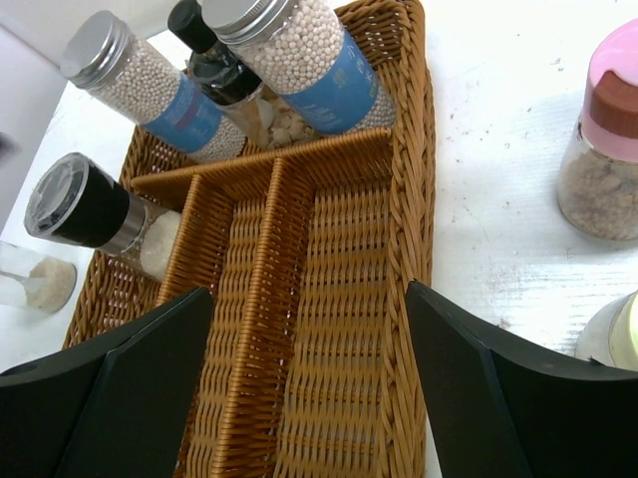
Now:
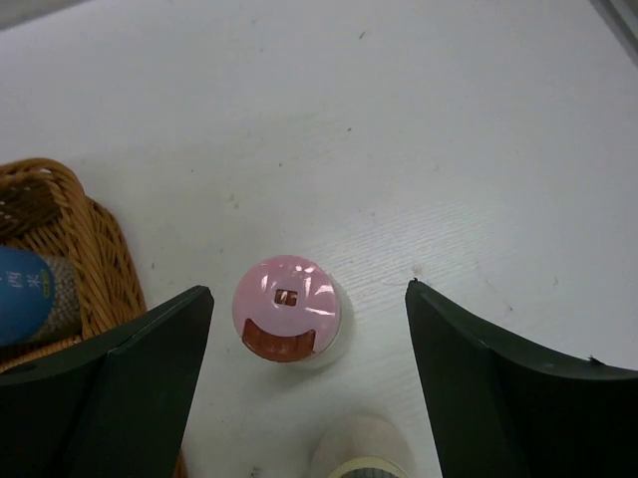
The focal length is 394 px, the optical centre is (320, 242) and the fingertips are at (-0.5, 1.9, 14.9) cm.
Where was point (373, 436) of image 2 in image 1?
out of view
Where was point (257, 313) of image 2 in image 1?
[618, 65]
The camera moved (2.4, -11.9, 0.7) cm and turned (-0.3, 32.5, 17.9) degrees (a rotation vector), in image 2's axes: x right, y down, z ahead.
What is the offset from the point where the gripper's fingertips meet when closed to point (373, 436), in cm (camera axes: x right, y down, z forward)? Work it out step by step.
Same point in image 1: out of view, so can't triangulate
Depth by eye ≈ 22.5 cm
Right of the camera = (x - centre x) × depth / focal length = (373 - 320) × 22.5 / 394 = 3.0 cm
Down from the camera = (y - centre y) × depth / focal length = (436 - 242) × 22.5 / 394 = 11.1 cm
Offset = (right, down, depth) - fingertips = (3.0, 11.1, 22.5) - (-0.5, 1.9, 14.9) = (3.5, 9.2, 7.6) cm
If I closed now, would that point be between the fingertips? no
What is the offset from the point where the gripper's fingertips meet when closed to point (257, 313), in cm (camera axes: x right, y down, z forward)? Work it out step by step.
Same point in image 1: (618, 65)
Lens distortion: small
Corrected for the turn = (618, 65) rotated by (0.3, -32.5, -17.9) degrees = (302, 56)
Shift in y = 56 - 313 = -257 px
Pixels from centre = 56 - 242 = -186 px
Depth = (focal length × move down - pixels from centre × move ahead) / shift = (394 × (-11.9) - (-186) × 0.7) / (-257) = (-4688.6 - (-130.2)) / (-257) = -4558.4 / (-257) = 17.7 cm
Right of the camera = (x - centre x) × depth / focal length = (257 - 320) × 17.7 / 394 = -2.8 cm
Down from the camera = (y - centre y) × depth / focal length = (313 - 242) × 17.7 / 394 = 3.2 cm
Offset = (right, down, depth) - fingertips = (-2.8, 3.2, 17.7) - (-0.5, 1.9, 14.9) = (-2.3, 1.3, 2.8) cm
If I closed now, would that point be between the fingertips? no
